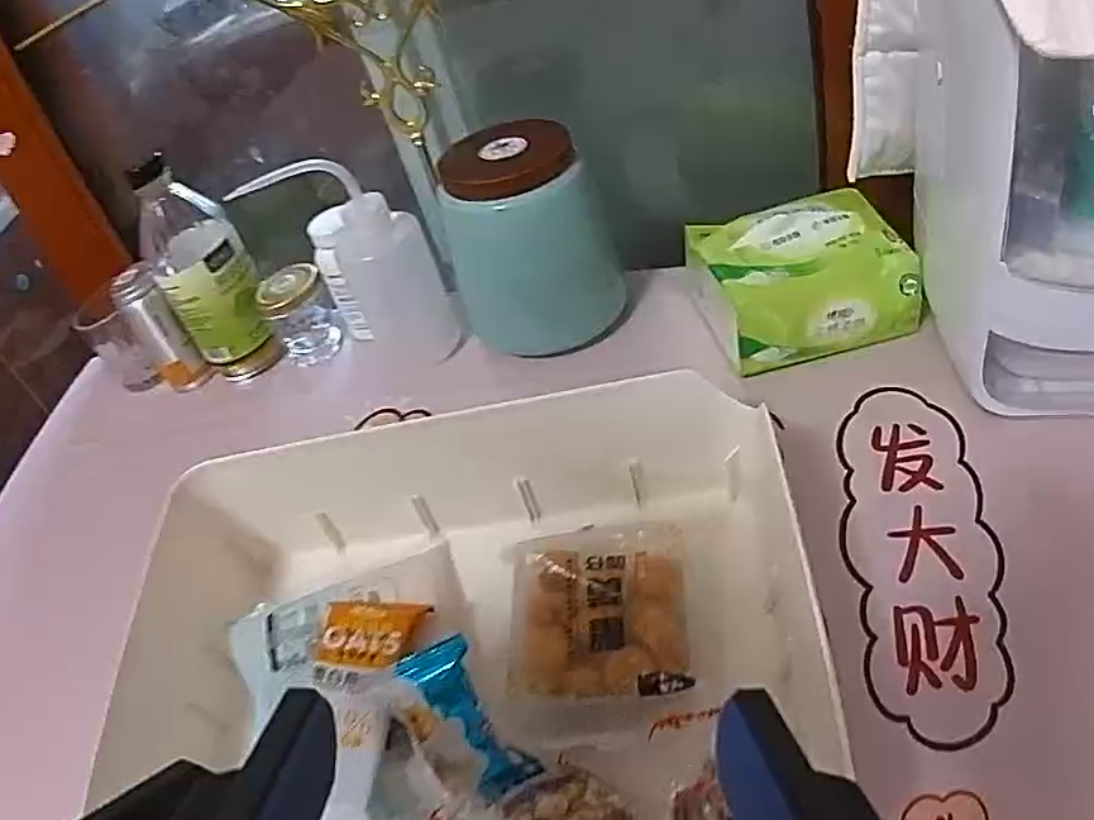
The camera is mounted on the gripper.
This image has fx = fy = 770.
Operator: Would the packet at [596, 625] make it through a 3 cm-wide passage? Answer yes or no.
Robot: no
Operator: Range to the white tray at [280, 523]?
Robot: I'd estimate 44 cm.
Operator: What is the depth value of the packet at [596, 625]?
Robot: That's 34 cm.
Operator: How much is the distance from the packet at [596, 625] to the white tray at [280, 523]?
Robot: Best guess: 21 cm.
